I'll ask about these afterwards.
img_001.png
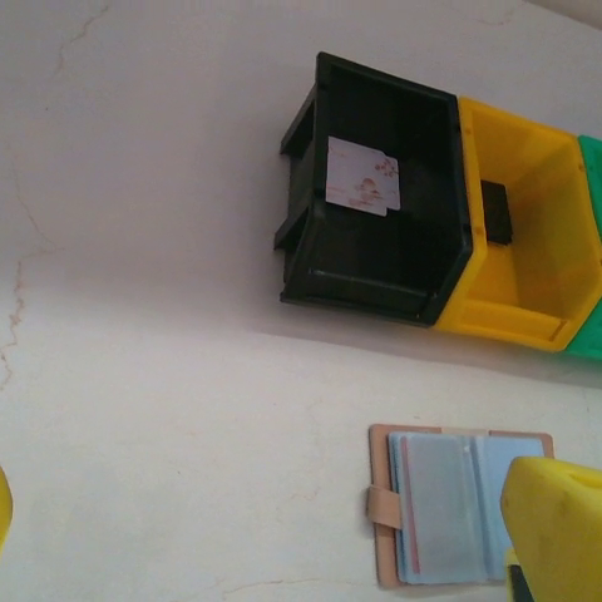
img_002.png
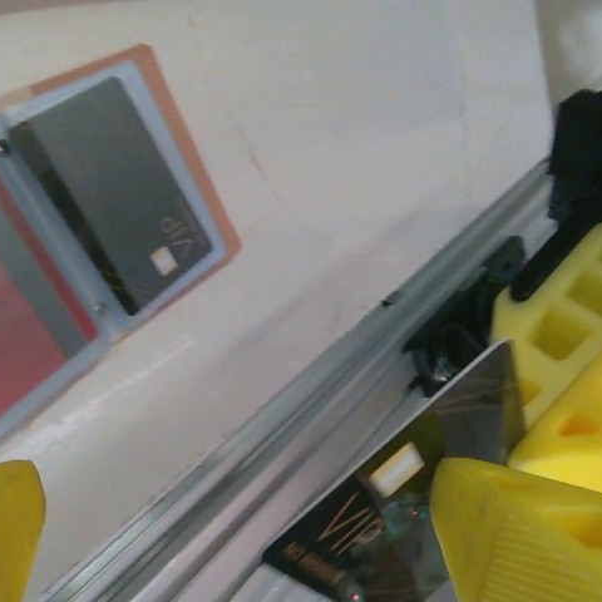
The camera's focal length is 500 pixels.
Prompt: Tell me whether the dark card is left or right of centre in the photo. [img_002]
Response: left

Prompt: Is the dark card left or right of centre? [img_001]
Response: right

